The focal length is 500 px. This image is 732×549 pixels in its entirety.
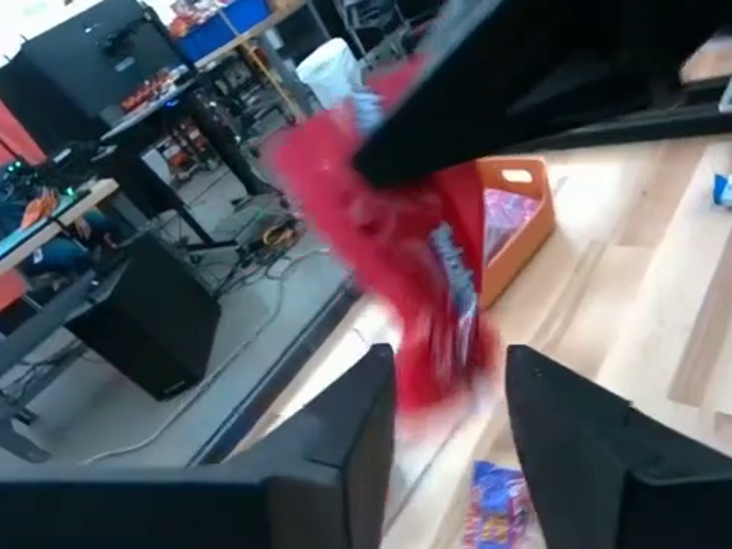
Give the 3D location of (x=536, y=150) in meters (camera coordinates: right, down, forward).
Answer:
(0.197, -0.144, 0.558)

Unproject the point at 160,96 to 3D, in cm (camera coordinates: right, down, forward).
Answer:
(-119.5, -104.1, 299.9)

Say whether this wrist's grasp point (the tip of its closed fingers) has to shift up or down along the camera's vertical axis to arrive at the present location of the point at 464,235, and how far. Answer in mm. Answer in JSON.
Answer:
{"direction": "up", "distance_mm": 31}

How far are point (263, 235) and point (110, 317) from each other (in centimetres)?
123.6

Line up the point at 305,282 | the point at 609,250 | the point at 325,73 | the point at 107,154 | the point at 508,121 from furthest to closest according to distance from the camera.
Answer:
the point at 325,73
the point at 107,154
the point at 305,282
the point at 609,250
the point at 508,121

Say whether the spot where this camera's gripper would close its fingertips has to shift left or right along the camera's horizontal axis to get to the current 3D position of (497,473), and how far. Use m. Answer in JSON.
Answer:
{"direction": "right", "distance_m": 0.058}

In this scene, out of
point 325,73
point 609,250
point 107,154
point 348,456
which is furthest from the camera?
point 325,73

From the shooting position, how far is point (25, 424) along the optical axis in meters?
3.045

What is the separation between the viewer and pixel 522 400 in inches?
3.55

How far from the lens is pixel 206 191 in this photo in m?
4.741

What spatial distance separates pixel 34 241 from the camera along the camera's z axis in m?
2.447

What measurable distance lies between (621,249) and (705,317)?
96 millimetres

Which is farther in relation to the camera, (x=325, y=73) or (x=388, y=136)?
(x=325, y=73)

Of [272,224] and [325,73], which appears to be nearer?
[272,224]

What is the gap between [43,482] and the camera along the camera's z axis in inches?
1.44

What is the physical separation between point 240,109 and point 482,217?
4912mm

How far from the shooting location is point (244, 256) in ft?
10.541

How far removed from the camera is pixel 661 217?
0.380m

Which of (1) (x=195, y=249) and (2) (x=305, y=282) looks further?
(1) (x=195, y=249)

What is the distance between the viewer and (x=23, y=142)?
3.201 meters

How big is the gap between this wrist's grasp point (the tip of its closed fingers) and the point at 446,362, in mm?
31

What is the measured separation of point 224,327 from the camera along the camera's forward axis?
267.0cm

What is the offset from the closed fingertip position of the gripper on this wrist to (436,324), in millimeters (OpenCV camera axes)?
(1, -6, 29)

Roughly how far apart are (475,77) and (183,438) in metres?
2.238

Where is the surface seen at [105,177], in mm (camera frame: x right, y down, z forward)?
(-1437, -537, 2863)

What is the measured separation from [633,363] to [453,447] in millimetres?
130

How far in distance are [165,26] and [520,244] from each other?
122.25 inches
